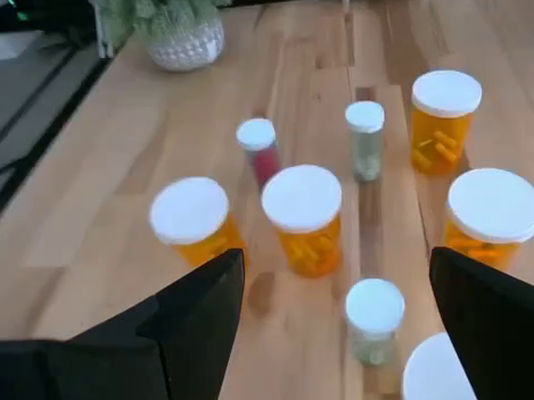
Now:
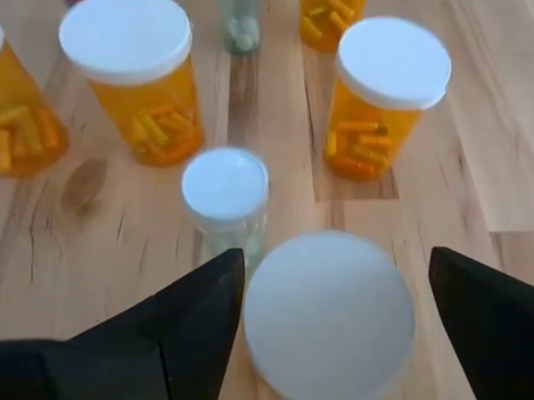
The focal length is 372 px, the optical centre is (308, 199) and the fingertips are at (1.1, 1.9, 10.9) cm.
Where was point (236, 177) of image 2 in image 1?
[383, 301]
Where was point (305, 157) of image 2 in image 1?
[424, 267]
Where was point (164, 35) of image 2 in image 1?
[326, 199]
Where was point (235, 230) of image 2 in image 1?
[381, 339]
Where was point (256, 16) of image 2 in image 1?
[378, 154]
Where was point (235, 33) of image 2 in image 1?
[362, 169]
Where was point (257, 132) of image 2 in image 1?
[383, 246]
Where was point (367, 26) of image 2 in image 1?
[472, 176]
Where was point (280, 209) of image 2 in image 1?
[410, 319]
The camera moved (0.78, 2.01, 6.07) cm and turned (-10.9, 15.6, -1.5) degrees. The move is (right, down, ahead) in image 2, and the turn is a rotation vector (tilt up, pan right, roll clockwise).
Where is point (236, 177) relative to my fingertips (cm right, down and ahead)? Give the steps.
Same point in image 1: (383, 301)
Lens distortion: small
With the camera's turn undone = (383, 301) rotated by (10.9, -15.6, 1.5) degrees = (278, 227)
Parallax in y = 227 − 177 = 50 px
Pixels from centre = 227 − 199 = 28 px
Depth = (focal length × move down − pixels from centre × move ahead) ÷ parallax = (372 × 2.01 − 28 × 6.07) ÷ 50 = (747.72 − 169.96) ÷ 50 = 577.76 ÷ 50 = 11.6 cm
Right of the camera = (x − centre x) × depth ÷ focal length = (236 − 308) × 11.6 ÷ 372 = -2.2 cm
Down from the camera = (y − centre y) × depth ÷ focal length = (177 − 199) × 11.6 ÷ 372 = -0.7 cm
Offset = (right, down, depth) − fingertips = (-2.2, -0.7, 11.6) − (1.1, 1.9, 10.9) = (-3.3, -2.6, 0.7) cm
Between the fingers? no
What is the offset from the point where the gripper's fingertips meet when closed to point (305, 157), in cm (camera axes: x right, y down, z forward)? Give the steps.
Same point in image 1: (424, 267)
Lens distortion: small
With the camera's turn undone = (424, 267) rotated by (10.9, -15.6, 1.5) degrees = (317, 195)
Parallax in y = 195 − 157 = 38 px
Pixels from centre = 195 − 199 = -4 px
Depth = (focal length × move down − pixels from centre × move ahead) ÷ parallax = (372 × 2.01 − (-4) × 6.07) ÷ 38 = (747.72 − (-24.28)) ÷ 38 = 772 ÷ 38 = 20.3 cm
Right of the camera = (x − centre x) × depth ÷ focal length = (305 − 308) × 20.3 ÷ 372 = -0.2 cm
Down from the camera = (y − centre y) × depth ÷ focal length = (157 − 199) × 20.3 ÷ 372 = -2.3 cm
Offset = (right, down, depth) − fingertips = (-0.2, -2.3, 20.3) − (1.1, 1.9, 10.9) = (-1.3, -4.2, 9.4) cm
Between the fingers? no
